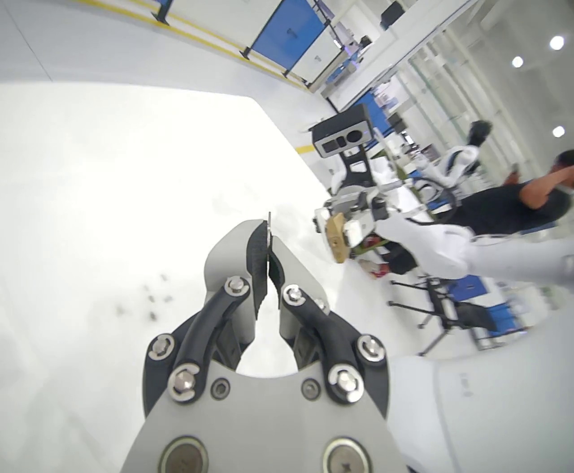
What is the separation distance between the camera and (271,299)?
35.8cm

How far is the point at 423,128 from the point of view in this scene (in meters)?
4.550

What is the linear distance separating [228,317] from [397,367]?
0.439 metres

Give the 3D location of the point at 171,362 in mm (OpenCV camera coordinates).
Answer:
(-31, 39, 66)

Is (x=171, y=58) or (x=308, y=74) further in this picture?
(x=308, y=74)

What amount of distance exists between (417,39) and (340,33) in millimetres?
1527

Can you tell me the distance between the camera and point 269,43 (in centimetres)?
291.8

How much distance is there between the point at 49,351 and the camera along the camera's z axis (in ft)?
0.527

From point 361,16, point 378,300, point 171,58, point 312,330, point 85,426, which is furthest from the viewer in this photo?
point 361,16

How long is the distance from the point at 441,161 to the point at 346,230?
2621mm

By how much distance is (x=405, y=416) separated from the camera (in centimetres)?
30.3

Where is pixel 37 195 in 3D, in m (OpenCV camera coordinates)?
(-0.241, -0.045, 0.203)

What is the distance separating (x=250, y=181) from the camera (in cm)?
47.8

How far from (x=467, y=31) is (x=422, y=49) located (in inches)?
30.66

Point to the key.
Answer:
(270, 219)

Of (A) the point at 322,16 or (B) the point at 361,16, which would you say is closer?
(A) the point at 322,16

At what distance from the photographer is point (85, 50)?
3.573 feet

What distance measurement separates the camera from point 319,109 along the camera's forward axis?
4.515 m
